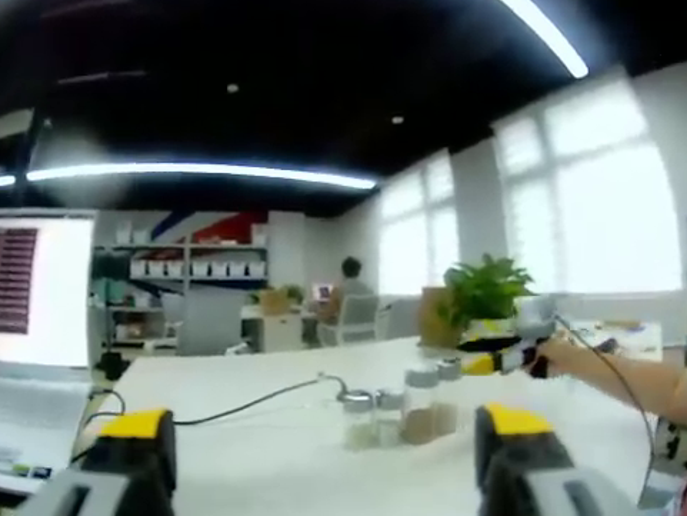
Quick one: depth of the surface at x=256, y=482? Answer in a sentence.
The distance between the camera and the surface at x=256, y=482 comes out to 0.29 m.

Quick one: depth of the surface at x=233, y=313? Answer in a sentence.
The distance between the camera and the surface at x=233, y=313 comes out to 1.81 m.

Quick one: depth of the surface at x=533, y=97? Answer in a sentence.
The distance between the camera and the surface at x=533, y=97 comes out to 2.15 m.

Quick one: depth of the surface at x=507, y=142? Answer in a sentence.
The distance between the camera and the surface at x=507, y=142 comes out to 2.54 m.

Quick one: depth of the surface at x=303, y=193? Answer in a sentence.
The distance between the camera and the surface at x=303, y=193 comes out to 5.65 m.

